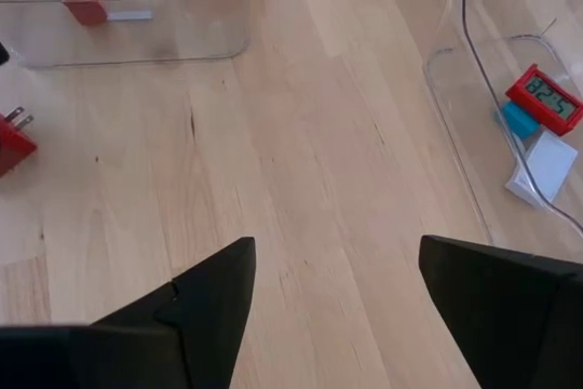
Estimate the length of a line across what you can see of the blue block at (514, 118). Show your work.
True size ≈ 3.6 cm
Opposite edges: (502, 108), (533, 134)
Size in the image = √((533 − 502)² + (134 − 108)²) = 40 px
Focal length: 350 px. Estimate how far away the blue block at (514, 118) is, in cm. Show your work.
Distance from the camera = focal length × true size ÷ size in the image = 350 × 3.6 ÷ 40 = 31.5 cm
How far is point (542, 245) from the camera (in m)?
0.30
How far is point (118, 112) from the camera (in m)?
0.33
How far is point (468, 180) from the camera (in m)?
0.32
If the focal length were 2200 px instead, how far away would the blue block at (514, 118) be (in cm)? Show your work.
Distance from the camera = focal length × true size ÷ size in the image = 2200 × 3.6 ÷ 40 = 198.0 cm
